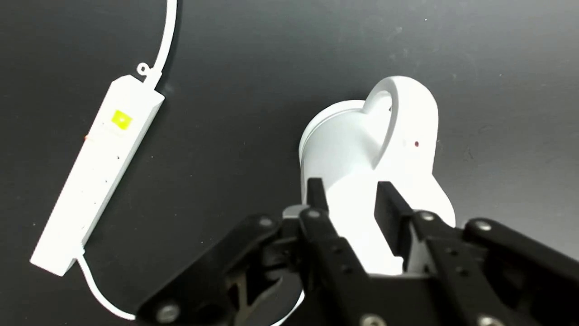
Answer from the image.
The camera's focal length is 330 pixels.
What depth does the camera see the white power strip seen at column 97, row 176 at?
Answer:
Looks like 43.1 centimeters.
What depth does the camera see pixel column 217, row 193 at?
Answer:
Looks like 46.7 centimeters.
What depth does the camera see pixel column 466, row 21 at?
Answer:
Looks like 36.1 centimeters.
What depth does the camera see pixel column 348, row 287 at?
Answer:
Looks like 8.1 centimeters.
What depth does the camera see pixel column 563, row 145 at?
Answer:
Looks like 42.2 centimeters.
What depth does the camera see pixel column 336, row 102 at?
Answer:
Looks like 40.4 centimeters.
